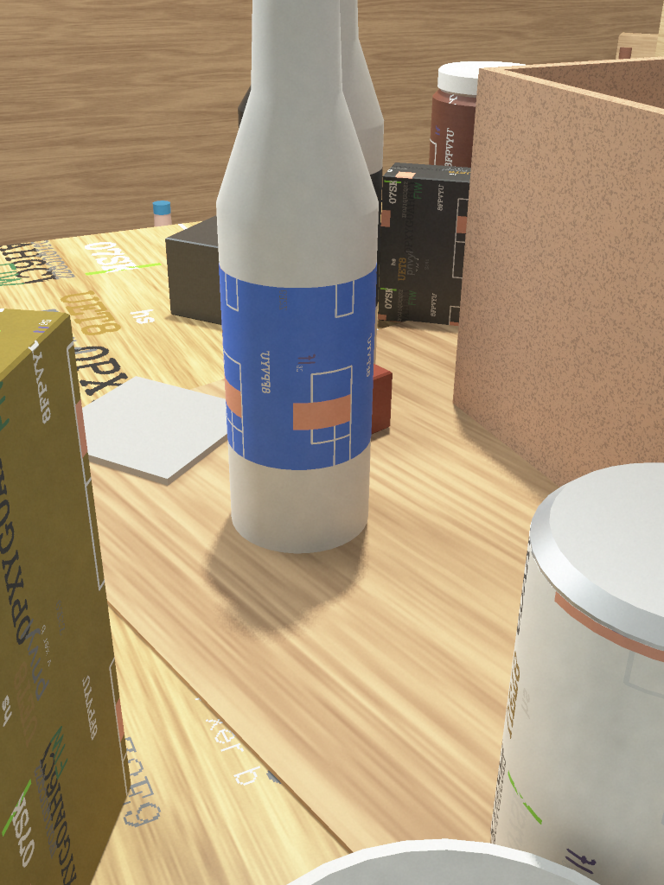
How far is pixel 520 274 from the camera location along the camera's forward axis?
0.441m

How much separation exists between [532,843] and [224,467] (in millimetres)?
257

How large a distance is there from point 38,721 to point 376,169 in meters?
0.350

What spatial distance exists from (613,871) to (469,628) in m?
0.138

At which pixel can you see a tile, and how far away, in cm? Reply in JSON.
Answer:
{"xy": [154, 429], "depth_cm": 48.4}

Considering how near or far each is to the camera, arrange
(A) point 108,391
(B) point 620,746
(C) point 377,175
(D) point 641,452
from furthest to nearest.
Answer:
(A) point 108,391, (C) point 377,175, (D) point 641,452, (B) point 620,746

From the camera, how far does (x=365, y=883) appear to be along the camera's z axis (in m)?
0.223

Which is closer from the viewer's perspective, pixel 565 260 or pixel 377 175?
pixel 565 260

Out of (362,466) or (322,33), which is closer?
(322,33)

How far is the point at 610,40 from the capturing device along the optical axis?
325.0 centimetres

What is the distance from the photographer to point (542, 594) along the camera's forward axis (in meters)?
0.215

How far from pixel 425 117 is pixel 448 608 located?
116.82 inches

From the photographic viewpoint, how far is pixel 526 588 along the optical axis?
0.227m

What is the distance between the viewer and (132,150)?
279.2 cm

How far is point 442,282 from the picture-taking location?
0.606 meters

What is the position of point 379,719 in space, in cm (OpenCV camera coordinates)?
(1.6, 9.1, 31.8)

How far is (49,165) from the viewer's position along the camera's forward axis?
2.719 meters

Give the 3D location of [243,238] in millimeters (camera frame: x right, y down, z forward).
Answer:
(-31, -72, 341)
